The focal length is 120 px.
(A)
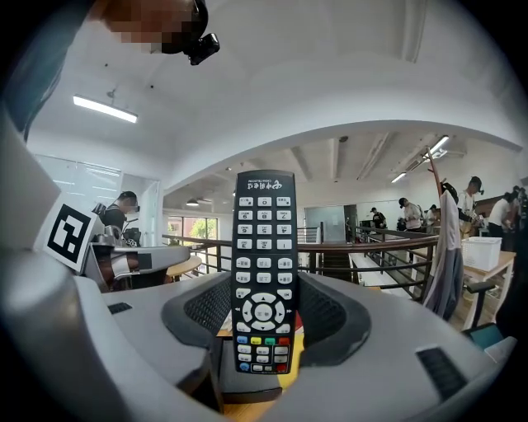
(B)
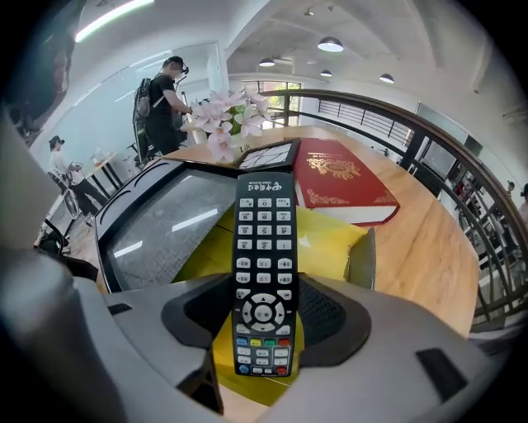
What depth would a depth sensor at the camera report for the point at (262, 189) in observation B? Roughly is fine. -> Close to 0.1 metres.
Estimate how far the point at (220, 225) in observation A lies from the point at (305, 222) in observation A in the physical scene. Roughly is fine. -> Around 5.0 metres, point to point.
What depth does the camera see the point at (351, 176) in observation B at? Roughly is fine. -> It's roughly 0.2 metres from the lens.
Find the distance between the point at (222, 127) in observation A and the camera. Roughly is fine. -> That's 1.8 metres.
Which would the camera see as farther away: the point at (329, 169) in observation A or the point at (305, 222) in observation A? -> It would be the point at (305, 222) in observation A.
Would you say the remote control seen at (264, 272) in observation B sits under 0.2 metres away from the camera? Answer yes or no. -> yes
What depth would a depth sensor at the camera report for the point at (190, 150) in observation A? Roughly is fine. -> Its depth is about 2.2 metres.
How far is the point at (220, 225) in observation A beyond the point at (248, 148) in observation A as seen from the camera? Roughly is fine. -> My estimate is 5.9 metres.
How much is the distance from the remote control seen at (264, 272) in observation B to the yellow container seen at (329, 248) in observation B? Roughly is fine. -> Best guess: 0.1 metres.
